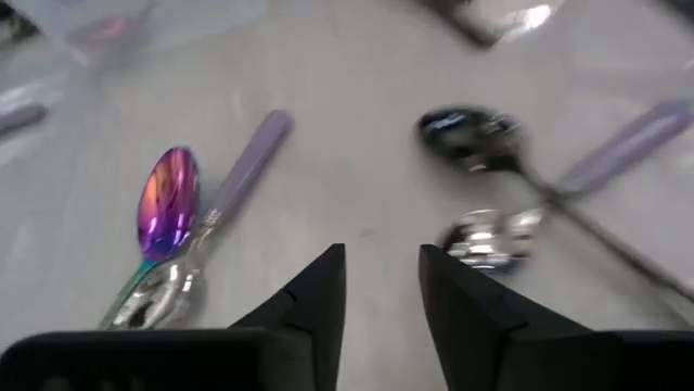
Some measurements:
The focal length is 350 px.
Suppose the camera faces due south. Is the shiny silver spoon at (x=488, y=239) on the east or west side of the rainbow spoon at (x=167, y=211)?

west

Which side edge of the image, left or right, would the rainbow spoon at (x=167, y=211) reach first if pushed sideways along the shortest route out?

left

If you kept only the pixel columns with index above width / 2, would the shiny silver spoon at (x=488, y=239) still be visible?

yes

